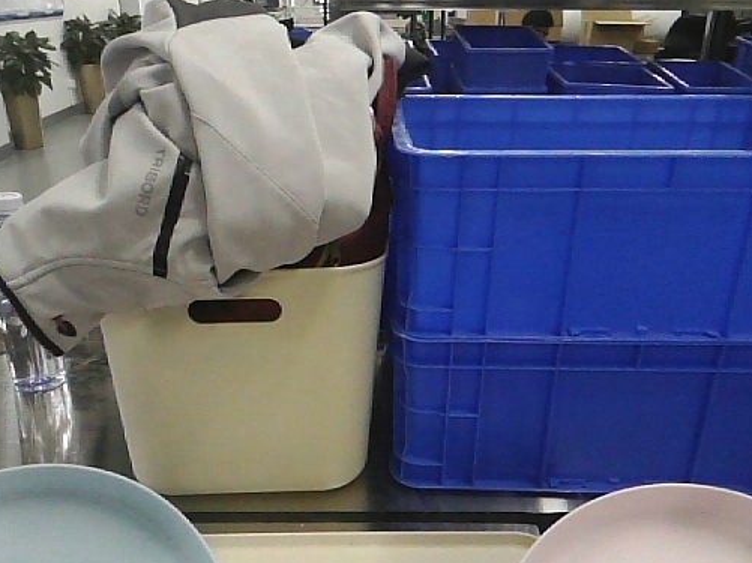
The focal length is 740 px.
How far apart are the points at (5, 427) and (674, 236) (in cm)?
71.2
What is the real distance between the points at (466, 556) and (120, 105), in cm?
44.7
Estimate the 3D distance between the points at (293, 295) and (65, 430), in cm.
36.5
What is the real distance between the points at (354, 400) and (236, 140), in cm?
26.7
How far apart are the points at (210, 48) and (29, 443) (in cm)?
48.1
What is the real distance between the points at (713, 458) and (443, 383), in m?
0.267
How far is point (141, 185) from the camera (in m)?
0.480
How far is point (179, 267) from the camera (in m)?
0.495
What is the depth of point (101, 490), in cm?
37.1
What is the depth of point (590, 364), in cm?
65.1
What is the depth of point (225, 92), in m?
0.495
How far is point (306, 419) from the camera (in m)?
0.661
